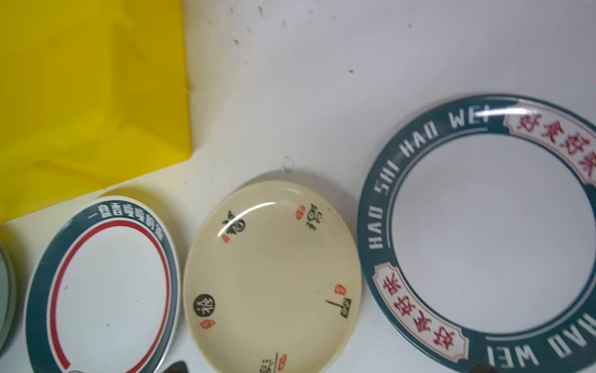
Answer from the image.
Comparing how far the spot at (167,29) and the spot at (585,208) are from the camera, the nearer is the spot at (585,208).
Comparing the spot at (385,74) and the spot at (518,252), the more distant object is the spot at (385,74).
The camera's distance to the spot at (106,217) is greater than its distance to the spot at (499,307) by 12.6cm.
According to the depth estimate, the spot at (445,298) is 19.5cm from the camera.
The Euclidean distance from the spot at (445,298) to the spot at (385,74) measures 17.9cm.
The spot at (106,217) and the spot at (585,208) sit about 40.4cm from each other.
